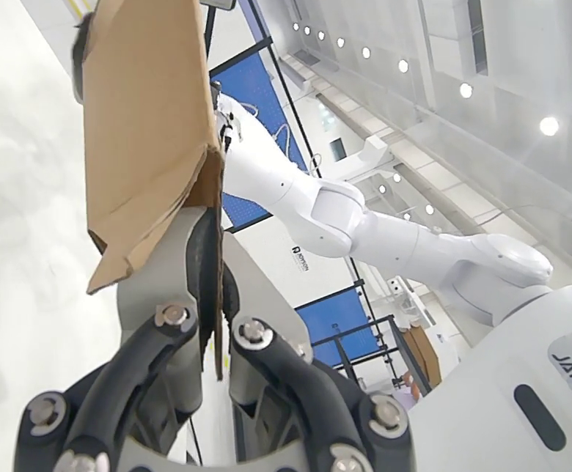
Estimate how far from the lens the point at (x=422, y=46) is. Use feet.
Close to 16.5 ft.
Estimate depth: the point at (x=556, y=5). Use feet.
About 11.4 ft from the camera.
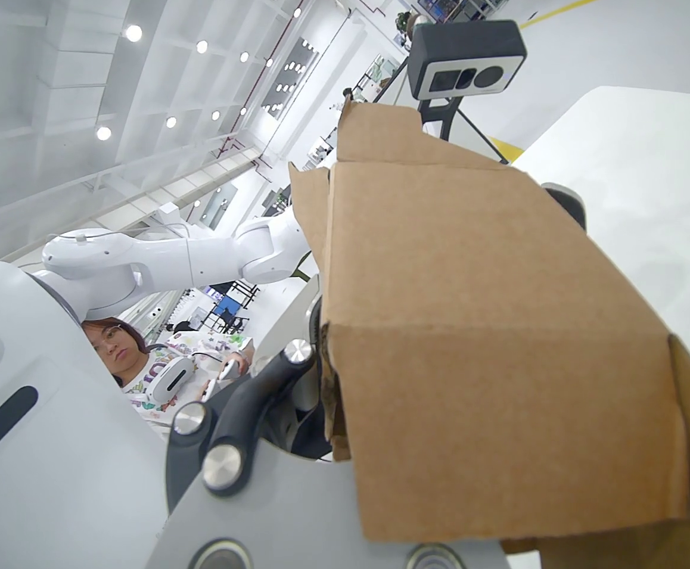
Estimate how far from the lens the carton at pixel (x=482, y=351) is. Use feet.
Close to 0.2 ft.
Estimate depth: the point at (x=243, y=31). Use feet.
About 17.1 ft from the camera.
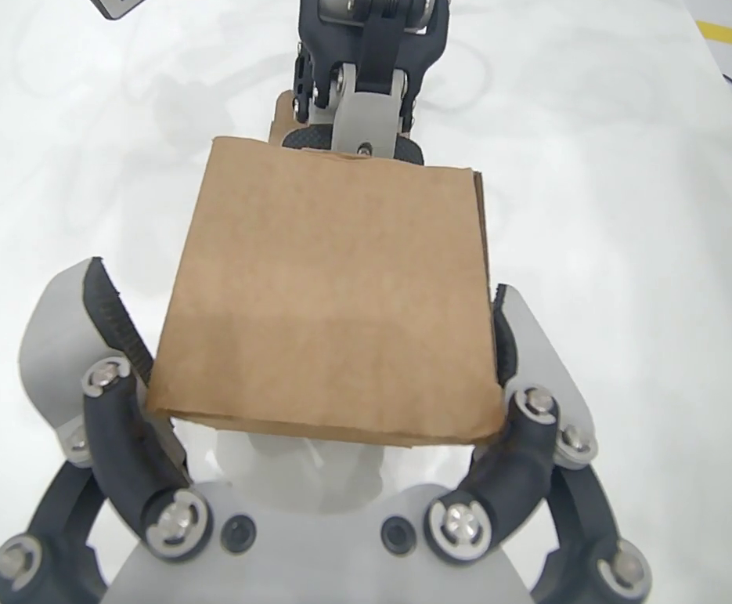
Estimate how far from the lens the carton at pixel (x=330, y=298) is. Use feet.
Close to 0.3 ft.
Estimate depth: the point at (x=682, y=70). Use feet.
About 0.9 ft from the camera.
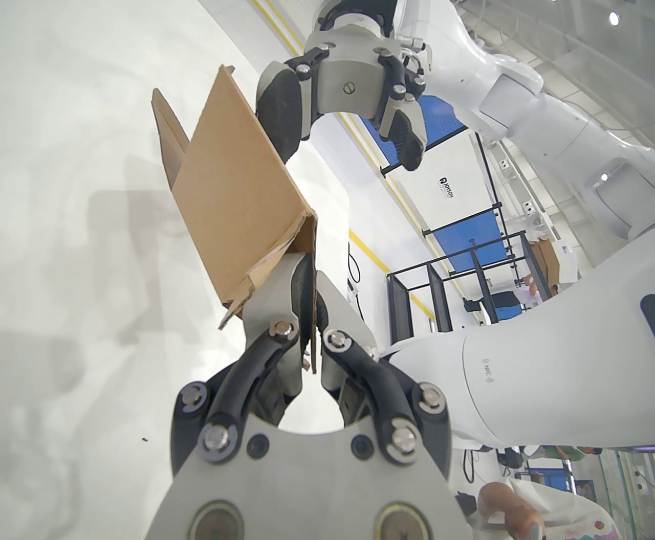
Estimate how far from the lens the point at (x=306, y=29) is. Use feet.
Close to 7.3 ft.
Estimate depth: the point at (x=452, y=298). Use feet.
About 13.1 ft from the camera.
